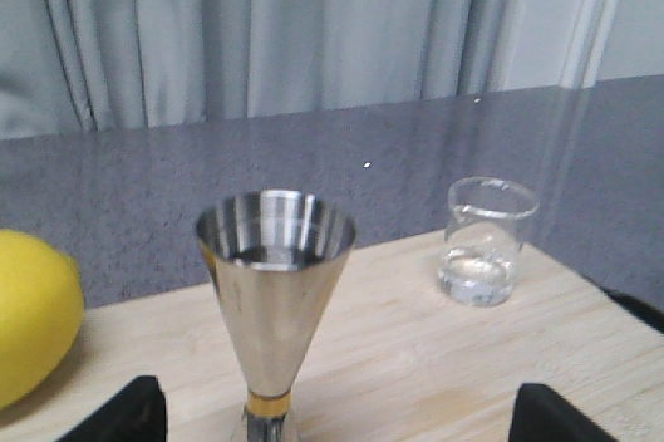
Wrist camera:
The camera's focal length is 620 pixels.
Operator: If someone dragged the jigger to the wooden board at <411, 377>, would that drag bring the object closer to the camera or farther from it?
Robot: farther
Operator: Does the lemon lie to the left of the claw here?
Robot: yes
Operator: In the picture, is the wooden board at <411, 377> further left or further right than the lemon?
Robot: right
Operator: For the wooden board at <411, 377>, the stationary target, which direction must the jigger be moved horizontally in the image?
Robot: right
